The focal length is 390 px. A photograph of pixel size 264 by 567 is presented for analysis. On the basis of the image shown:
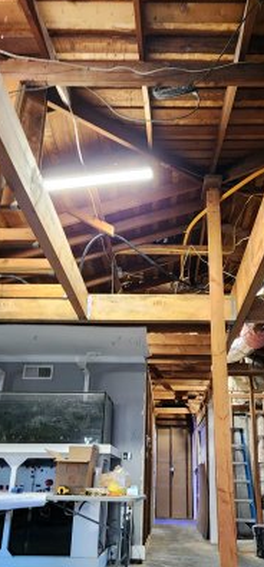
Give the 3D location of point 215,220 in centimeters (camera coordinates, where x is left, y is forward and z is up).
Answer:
(-77, 368, 55)

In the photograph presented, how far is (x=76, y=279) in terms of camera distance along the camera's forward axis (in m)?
3.56

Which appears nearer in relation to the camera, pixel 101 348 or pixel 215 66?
pixel 215 66

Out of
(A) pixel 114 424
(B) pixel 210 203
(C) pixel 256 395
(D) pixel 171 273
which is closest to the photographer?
(B) pixel 210 203

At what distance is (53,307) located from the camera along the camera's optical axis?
4171 millimetres

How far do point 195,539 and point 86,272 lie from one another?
4540 mm

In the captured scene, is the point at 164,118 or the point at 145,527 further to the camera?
the point at 145,527

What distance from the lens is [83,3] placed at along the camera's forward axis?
2837 millimetres

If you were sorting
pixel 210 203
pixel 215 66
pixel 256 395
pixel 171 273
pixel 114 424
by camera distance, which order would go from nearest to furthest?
1. pixel 215 66
2. pixel 210 203
3. pixel 114 424
4. pixel 171 273
5. pixel 256 395

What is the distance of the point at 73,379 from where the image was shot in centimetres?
488

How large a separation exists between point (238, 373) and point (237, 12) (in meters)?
5.26

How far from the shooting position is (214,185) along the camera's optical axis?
383 centimetres

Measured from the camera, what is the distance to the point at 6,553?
3.39m

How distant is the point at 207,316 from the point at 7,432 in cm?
246

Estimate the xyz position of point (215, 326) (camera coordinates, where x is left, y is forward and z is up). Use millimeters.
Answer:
(-699, 3226, -369)

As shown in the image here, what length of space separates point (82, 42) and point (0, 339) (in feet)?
10.4

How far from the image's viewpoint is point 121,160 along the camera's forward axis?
3.98 m

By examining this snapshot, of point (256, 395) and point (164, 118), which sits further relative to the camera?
point (256, 395)

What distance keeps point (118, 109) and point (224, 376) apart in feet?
7.73

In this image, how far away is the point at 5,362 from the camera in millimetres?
5075

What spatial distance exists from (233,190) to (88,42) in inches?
63.6

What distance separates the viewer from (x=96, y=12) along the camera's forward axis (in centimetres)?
286

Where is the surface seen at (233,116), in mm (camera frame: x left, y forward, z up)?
(-826, 3403, 1305)
